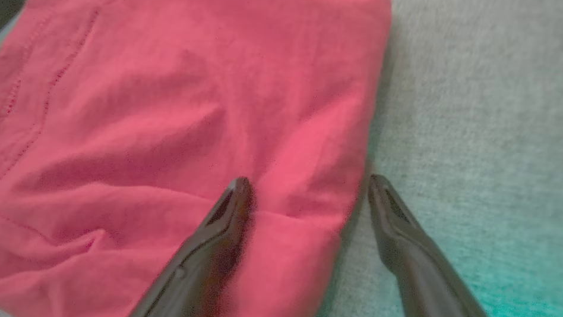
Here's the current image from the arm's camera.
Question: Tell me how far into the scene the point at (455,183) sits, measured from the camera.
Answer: Close to 9.5cm.

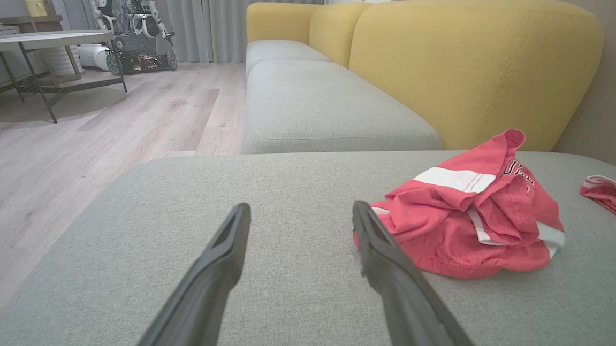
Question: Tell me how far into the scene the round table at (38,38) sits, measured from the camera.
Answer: Close to 138.2cm.

